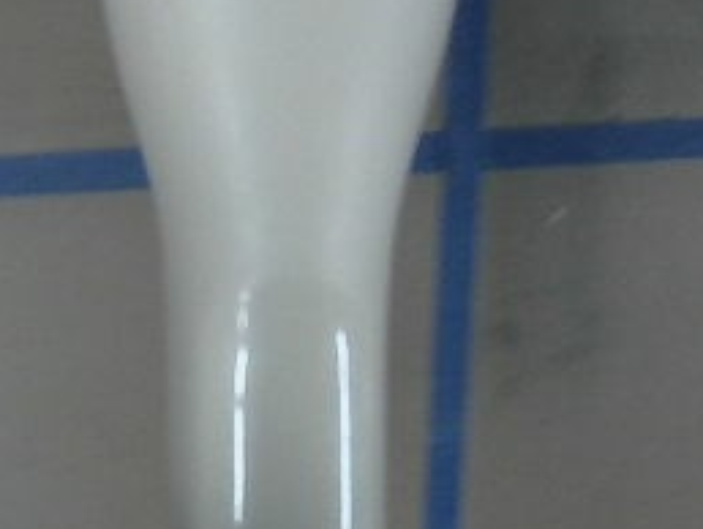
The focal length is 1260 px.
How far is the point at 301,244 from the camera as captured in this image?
0.131m

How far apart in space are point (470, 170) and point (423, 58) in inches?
6.92

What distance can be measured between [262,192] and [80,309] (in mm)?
180

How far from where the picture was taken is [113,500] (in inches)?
12.44

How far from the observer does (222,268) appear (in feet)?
0.430

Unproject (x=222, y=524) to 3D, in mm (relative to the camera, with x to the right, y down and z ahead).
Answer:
(-14, 28, 134)

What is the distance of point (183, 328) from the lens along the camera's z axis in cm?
13.5

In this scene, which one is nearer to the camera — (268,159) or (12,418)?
(268,159)

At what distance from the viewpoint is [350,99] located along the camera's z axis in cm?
13.0

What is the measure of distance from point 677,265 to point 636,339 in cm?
2.1

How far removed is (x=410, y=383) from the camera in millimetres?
323

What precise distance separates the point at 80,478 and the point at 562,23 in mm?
161

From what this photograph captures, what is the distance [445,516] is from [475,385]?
0.122 ft

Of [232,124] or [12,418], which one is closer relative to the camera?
[232,124]

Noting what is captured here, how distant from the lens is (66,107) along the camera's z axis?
285mm

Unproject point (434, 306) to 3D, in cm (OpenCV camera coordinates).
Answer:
(2.0, 1.1, 31.9)

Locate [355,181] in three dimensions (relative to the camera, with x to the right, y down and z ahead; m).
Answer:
(0.000, -0.009, 0.132)

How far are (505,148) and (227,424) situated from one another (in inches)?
7.49

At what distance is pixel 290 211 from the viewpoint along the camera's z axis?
0.427 feet

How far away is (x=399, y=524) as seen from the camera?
1.098ft

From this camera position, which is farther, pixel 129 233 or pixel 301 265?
pixel 129 233
